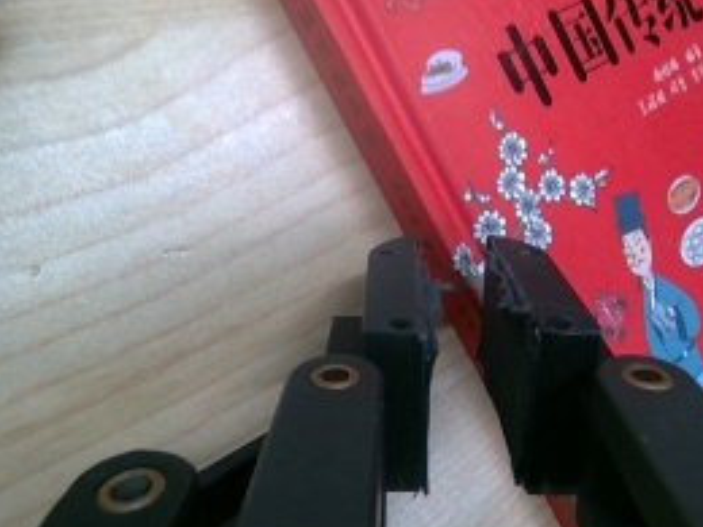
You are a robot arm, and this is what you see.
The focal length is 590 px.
I need the actual distance from the red book @ (x=658, y=128) to pixel (x=114, y=460), not the on-screen one. I need it in cm. Leave out the unit. Answer: 13
What distance is the red book @ (x=658, y=128) from the camera at? I need it in cm. Leave out the unit. Answer: 14
Which of these is closer to the viewer: pixel (x=114, y=460) or pixel (x=79, y=277)? Answer: pixel (x=114, y=460)
Work out how far pixel (x=182, y=141) is from the camera's viewpoint. I need it in cm. Leave out the unit. Answer: 10
